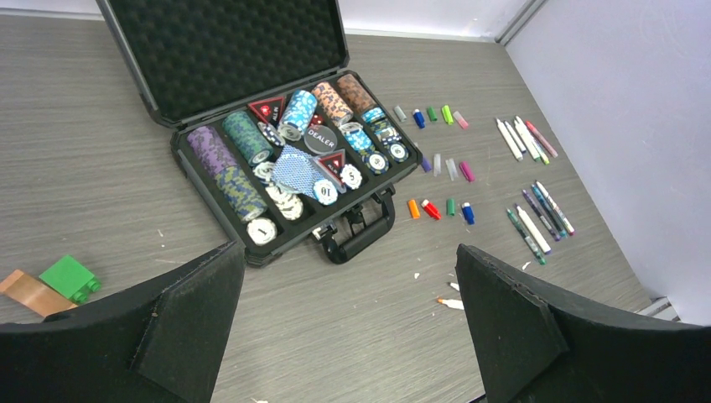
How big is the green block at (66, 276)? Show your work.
Actual size ≈ 4.6 cm
Edges: (53, 265), (88, 293)
Size in pixels = √((88 - 53)² + (293 - 265)²) = 45 px
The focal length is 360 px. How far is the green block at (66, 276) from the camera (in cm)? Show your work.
Depth = focal length × actual size / size in pixels = 360 × 4.6 / 45 = 36.8 cm
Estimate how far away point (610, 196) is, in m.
0.797
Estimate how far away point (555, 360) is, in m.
0.075
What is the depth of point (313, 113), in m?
0.553
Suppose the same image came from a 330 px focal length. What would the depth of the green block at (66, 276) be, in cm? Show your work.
Depth = focal length × actual size / size in pixels = 330 × 4.6 / 45 = 33.7 cm
